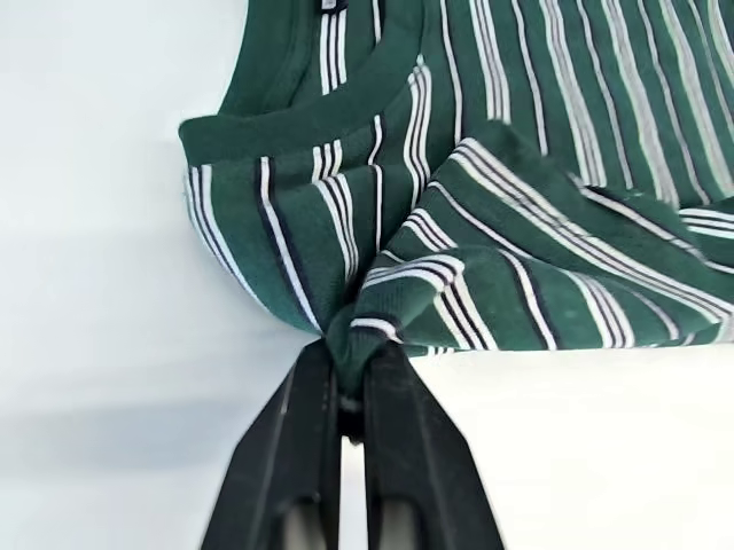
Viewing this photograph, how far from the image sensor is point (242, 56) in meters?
0.13

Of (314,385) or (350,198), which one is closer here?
(314,385)

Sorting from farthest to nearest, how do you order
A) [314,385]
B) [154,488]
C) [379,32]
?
1. [379,32]
2. [154,488]
3. [314,385]

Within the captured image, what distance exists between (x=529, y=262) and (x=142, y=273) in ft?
0.44

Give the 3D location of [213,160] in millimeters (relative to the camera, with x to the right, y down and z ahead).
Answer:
(-49, -46, 115)

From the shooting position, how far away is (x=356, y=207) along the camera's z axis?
0.12 m

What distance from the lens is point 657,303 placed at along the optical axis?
131 mm

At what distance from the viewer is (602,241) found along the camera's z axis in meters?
0.14

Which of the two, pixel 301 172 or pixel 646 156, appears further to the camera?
pixel 646 156

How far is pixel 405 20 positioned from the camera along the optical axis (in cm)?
15.3

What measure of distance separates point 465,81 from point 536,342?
0.12 metres

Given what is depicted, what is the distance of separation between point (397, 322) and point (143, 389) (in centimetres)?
8.5

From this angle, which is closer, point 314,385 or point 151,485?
point 314,385

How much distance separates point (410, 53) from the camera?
149mm

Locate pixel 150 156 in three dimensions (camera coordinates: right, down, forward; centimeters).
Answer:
(-7.5, -5.0, 12.2)

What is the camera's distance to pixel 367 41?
14.5 cm

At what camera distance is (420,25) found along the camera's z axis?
155 millimetres

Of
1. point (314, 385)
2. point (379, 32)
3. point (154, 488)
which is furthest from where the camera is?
point (379, 32)

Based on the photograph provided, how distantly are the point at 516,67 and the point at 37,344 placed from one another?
0.725 feet

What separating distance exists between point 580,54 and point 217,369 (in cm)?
22.2

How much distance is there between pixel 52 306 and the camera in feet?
0.36

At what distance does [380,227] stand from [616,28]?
0.19 m

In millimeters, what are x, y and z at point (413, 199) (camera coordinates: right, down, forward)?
(19, -39, 135)
